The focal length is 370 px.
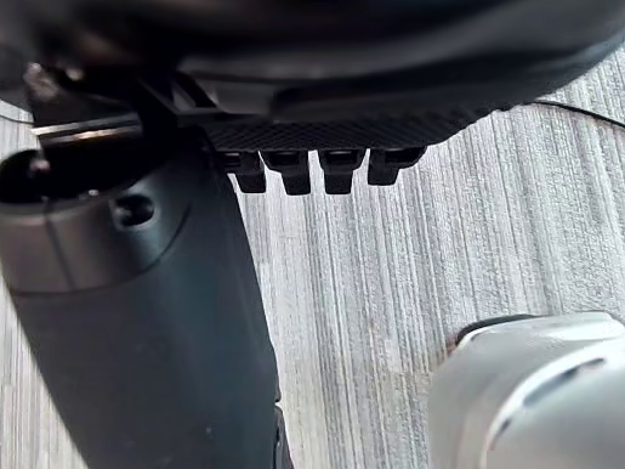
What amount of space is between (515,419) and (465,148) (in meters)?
0.474

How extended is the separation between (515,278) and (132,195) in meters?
0.575

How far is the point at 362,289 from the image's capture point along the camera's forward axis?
587 mm

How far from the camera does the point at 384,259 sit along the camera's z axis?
23.01 inches

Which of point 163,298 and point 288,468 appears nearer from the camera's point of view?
point 163,298

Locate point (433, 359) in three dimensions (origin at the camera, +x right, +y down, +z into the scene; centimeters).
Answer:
(17.8, 18.2, 53.7)

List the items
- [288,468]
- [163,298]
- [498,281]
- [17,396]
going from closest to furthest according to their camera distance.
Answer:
[163,298], [288,468], [498,281], [17,396]

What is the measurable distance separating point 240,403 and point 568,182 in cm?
60.3

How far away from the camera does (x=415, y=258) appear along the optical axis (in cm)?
57.0

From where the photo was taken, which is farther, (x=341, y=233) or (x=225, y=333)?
(x=341, y=233)

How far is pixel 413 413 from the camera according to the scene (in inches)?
20.93

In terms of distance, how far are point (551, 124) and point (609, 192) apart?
123 mm

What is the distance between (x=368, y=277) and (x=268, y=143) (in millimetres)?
534

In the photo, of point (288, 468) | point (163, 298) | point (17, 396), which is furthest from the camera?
point (17, 396)

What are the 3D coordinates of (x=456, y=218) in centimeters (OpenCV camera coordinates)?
(22.0, -2.5, 56.2)

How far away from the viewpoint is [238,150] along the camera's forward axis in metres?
0.071

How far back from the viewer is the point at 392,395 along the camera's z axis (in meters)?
0.545

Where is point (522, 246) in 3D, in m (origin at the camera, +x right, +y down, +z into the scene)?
(0.299, 0.017, 0.529)

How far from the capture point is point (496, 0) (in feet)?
0.133

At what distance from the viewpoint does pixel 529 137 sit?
0.549 meters

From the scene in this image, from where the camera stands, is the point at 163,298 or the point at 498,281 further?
the point at 498,281

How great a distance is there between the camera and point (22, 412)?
0.638m

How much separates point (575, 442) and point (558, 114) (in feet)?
1.661
